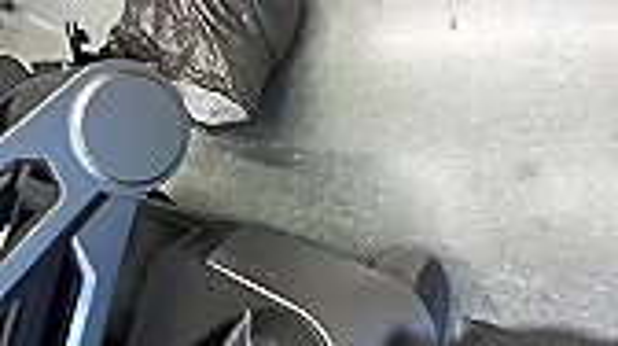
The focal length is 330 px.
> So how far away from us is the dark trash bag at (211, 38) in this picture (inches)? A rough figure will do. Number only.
18
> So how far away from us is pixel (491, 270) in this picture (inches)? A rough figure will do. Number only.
16
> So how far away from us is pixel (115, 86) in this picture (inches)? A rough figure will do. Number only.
11
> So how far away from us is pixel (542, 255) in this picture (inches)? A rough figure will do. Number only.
15
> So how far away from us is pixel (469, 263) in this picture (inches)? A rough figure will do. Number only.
16
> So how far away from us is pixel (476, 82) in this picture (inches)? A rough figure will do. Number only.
17
